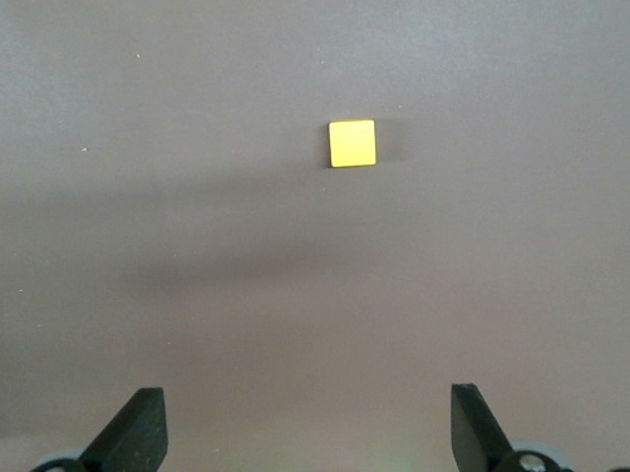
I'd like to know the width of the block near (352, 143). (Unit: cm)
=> 5.4 cm
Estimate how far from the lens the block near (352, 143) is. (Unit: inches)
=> 22.3 in
